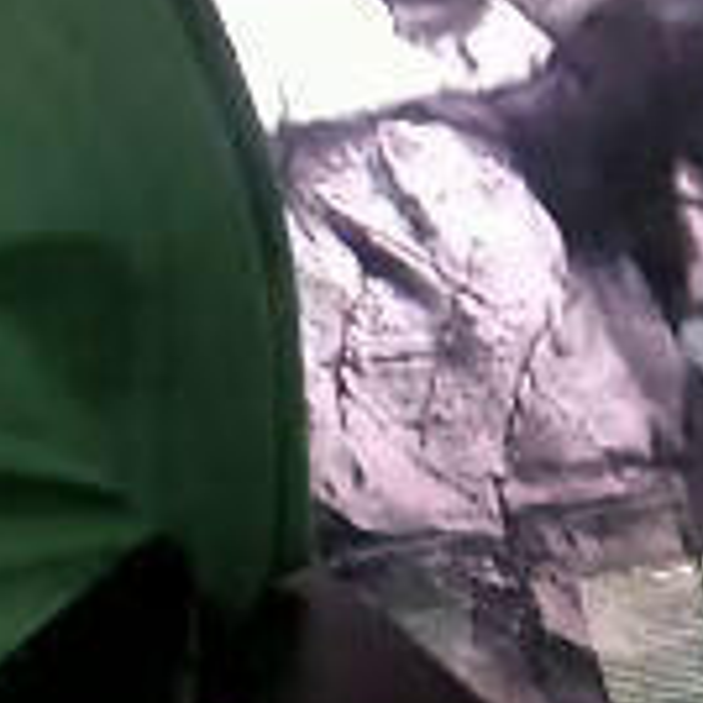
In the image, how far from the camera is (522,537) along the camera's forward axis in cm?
22.6

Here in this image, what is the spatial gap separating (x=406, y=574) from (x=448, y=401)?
0.129 ft

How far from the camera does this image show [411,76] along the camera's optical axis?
18.4 centimetres

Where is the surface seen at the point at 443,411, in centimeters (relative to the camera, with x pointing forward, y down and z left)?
(21.3, 1.1, -1.6)

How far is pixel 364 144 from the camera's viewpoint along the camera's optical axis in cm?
18.9

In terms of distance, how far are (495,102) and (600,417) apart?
0.06 metres

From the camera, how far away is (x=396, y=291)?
0.20m

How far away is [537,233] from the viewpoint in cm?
19.6

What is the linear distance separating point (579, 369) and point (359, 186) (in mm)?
50

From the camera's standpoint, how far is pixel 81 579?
0.647 ft

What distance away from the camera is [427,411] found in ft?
0.70

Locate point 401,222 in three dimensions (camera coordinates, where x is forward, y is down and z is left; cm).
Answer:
(19.5, -2.0, -0.8)

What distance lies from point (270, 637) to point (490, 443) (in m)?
0.10

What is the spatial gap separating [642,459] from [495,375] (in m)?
0.03

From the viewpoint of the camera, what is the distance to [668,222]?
195 millimetres

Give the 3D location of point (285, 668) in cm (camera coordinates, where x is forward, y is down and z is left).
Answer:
(11.3, 3.0, 0.6)

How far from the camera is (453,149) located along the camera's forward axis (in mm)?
189

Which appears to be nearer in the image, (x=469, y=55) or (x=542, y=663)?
(x=469, y=55)

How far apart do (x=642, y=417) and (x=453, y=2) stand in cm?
7.8

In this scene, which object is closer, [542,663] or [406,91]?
[406,91]
